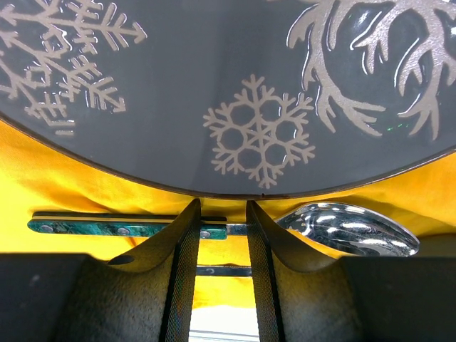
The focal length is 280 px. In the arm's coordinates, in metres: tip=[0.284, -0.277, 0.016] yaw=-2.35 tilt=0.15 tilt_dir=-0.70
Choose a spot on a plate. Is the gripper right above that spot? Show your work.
Plate: at (236, 99)
Spot straight below the gripper: (222, 206)
Offset right in the picture ≈ 0.005 m
Offset up in the picture ≈ 0.067 m
Picture right, in the arm's axes = (cos(yaw), sin(yaw)) = (cos(-2.35), sin(-2.35)) = (-0.703, -0.711)
Picture up, in the arm's axes = (-sin(yaw), cos(yaw)) = (0.711, -0.703)
Move = offset right × picture right + offset up × picture up = 0.005 × (-0.703, -0.711) + 0.067 × (0.711, -0.703) = (0.044, -0.051) m
Target = tip + move = (0.284, -0.277) + (0.044, -0.051) = (0.328, -0.328) m
Distance to move = √(0.044² + (-0.051)²) = 0.067 m
Lined up (within 0.02 m)? 0.067 ≥ 0.02, so no
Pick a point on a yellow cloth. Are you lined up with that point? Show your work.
Yellow cloth: at (40, 179)
Spot straight below the gripper: (222, 206)
Offset right in the picture ≈ -0.086 m
Offset up in the picture ≈ 0.023 m
Picture right, in the arm's axes = (cos(yaw), sin(yaw)) = (cos(-2.35), sin(-2.35)) = (-0.703, -0.711)
Picture up, in the arm's axes = (-sin(yaw), cos(yaw)) = (0.711, -0.703)
Move = offset right × picture right + offset up × picture up = -0.086 × (-0.703, -0.711) + 0.023 × (0.711, -0.703) = (0.077, 0.045) m
Target = tip + move = (0.284, -0.277) + (0.077, 0.045) = (0.361, -0.232) m
Distance to move = √(0.077² + 0.045²) = 0.089 m
Lined up (within 0.02 m)? 0.089 ≥ 0.02, so no
